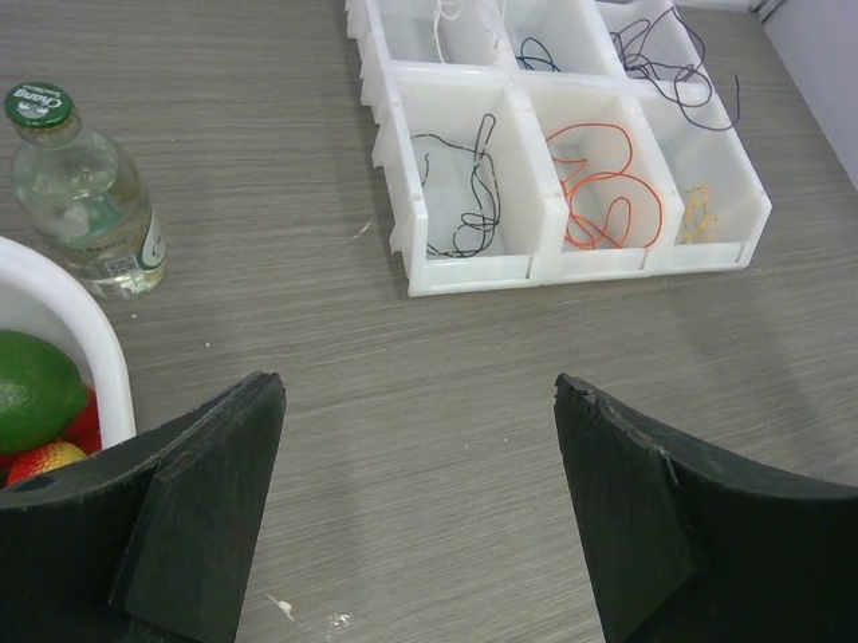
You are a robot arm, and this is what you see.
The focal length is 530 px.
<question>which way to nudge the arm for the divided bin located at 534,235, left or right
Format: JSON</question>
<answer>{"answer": "right"}</answer>
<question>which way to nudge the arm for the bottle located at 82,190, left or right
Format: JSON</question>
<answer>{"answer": "left"}</answer>
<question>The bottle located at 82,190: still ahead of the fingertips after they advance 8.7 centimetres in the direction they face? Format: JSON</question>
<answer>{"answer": true}</answer>
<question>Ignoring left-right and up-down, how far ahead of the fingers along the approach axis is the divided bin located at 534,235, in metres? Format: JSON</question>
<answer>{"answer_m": 0.257}</answer>
